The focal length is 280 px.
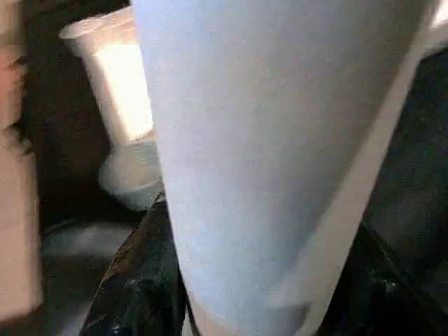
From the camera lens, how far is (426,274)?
7.54 inches

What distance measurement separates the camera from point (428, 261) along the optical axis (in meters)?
0.196

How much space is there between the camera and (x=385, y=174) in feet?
0.789

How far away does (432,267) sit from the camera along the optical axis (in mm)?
194
